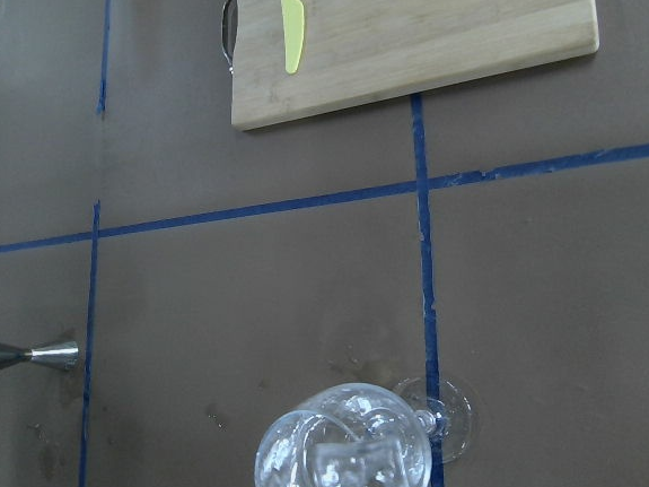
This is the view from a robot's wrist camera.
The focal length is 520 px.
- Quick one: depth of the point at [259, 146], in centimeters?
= 52.9
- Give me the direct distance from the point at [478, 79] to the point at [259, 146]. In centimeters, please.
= 21.8
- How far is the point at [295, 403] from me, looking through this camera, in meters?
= 0.468
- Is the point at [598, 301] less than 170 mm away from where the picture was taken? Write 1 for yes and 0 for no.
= 0
